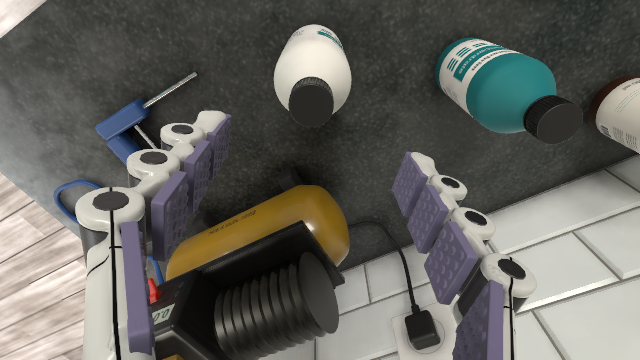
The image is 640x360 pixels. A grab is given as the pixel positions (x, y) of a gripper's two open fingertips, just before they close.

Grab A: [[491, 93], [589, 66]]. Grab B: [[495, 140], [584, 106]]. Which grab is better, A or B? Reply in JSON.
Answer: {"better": "B", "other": "slips"}

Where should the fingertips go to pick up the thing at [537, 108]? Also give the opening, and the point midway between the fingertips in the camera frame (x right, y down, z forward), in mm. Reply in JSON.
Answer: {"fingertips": [[505, 145], [583, 95]], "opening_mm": 68, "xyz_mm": [190, -50, 285]}

